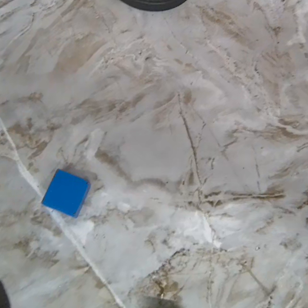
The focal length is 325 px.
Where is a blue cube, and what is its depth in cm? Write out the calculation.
Pixel: (66, 193)
Edge pixels: (49, 186), (84, 201)
Size in pixels = sqrt((84 - 49)**2 + (201 - 186)**2) = 38 px
True size ~ 3.2 cm
Distance from the camera = focal length * true size / size in pixels = 325 * 3.2 / 38 = 27.4 cm
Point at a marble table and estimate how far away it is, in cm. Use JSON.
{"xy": [264, 112], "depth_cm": 34.4}
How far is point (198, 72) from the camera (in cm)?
35.1
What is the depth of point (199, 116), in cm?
33.3
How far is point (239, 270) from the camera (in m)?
0.284
